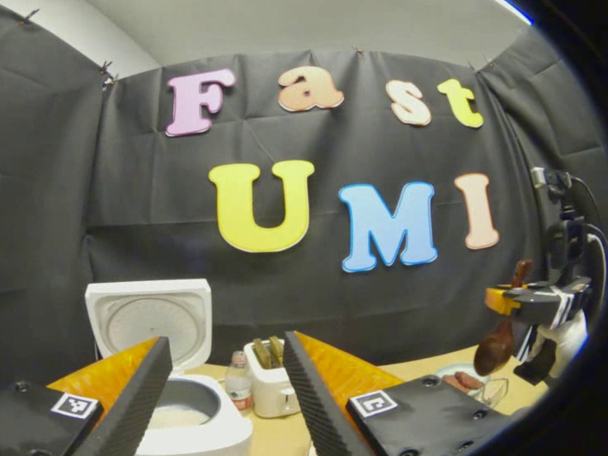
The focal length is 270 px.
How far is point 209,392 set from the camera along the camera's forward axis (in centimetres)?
48.3

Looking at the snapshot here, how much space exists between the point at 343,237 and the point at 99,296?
2.514 feet

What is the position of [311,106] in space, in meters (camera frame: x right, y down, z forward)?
(0.059, -0.540, 0.954)

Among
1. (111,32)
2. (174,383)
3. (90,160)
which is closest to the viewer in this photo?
(174,383)

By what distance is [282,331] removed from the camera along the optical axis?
0.900 meters

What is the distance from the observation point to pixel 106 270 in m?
0.821

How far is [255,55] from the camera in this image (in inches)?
38.41

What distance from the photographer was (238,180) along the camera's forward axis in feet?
2.983

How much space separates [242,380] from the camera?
549 millimetres

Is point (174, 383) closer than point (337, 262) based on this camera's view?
Yes

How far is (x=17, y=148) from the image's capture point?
43.3 cm

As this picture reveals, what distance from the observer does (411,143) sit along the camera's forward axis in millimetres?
957

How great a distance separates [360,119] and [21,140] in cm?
127.9

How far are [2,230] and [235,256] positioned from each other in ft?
2.702

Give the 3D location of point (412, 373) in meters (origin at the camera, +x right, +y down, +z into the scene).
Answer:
(0.429, 0.561, 0.746)

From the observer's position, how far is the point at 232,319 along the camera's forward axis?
0.884 m

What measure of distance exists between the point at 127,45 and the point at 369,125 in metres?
2.420

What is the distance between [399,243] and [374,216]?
0.487 ft

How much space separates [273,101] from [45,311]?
4.179 feet

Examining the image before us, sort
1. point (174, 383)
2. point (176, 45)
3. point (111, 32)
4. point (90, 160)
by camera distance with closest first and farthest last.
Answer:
point (174, 383) < point (90, 160) < point (111, 32) < point (176, 45)

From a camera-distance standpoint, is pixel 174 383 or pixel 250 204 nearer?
pixel 174 383

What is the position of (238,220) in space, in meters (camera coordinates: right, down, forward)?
(-0.227, -0.029, 0.901)

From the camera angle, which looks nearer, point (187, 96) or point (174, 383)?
point (174, 383)
